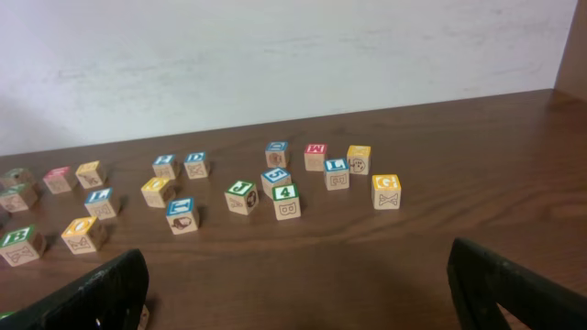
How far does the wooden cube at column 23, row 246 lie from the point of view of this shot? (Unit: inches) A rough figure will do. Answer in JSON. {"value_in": 13}
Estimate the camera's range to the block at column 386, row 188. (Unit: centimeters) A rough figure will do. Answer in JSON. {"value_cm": 34}
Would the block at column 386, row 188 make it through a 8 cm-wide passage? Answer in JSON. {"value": true}
